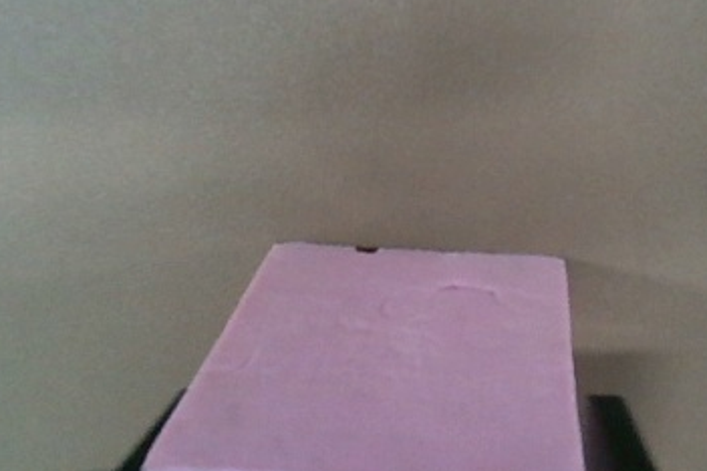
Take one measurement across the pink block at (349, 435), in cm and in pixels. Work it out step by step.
Physical span: about 5.8 cm
Edge pixels: (160, 435), (579, 435)
Span in the image = 579 - 160 = 419 px
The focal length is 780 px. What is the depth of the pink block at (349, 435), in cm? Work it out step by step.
Distance from the camera = focal length * physical span / span in the image = 780 * 5.8 / 419 = 10.8 cm
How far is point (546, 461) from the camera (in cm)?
10.4
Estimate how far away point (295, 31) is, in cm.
14.3
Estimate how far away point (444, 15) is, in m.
0.14
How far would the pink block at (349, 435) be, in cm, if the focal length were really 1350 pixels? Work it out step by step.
Distance from the camera = focal length * physical span / span in the image = 1350 * 5.8 / 419 = 18.7 cm
